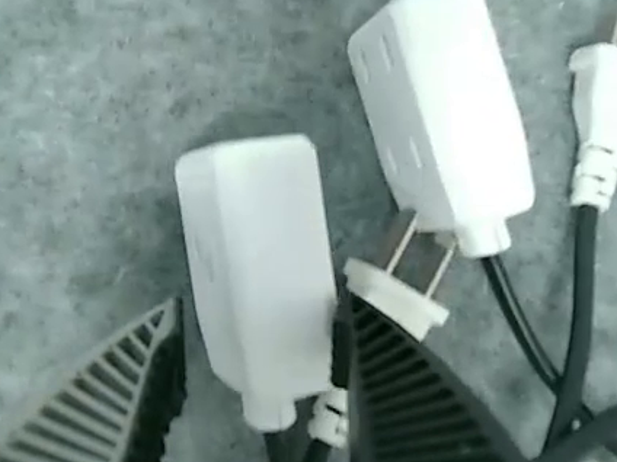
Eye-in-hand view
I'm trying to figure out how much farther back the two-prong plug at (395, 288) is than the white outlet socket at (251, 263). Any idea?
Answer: About 0.025 m.
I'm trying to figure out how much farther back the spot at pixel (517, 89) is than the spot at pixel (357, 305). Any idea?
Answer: About 0.047 m.
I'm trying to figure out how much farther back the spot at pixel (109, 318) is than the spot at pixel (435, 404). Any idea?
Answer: About 0.045 m.
